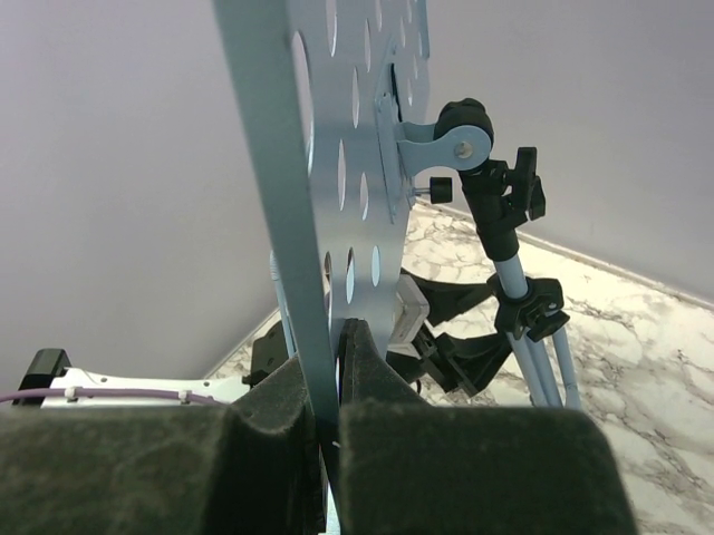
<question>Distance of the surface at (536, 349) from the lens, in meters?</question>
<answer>It's 0.417 m away.</answer>
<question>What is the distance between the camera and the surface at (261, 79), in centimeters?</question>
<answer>5.4 cm or so.</answer>
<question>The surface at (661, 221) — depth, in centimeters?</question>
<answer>Its depth is about 58.6 cm.</answer>
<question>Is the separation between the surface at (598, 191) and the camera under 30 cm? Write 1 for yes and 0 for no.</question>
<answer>0</answer>
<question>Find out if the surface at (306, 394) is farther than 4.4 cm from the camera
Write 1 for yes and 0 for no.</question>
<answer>1</answer>
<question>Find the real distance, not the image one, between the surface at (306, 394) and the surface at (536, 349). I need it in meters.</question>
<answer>Roughly 0.382 m in a straight line.</answer>
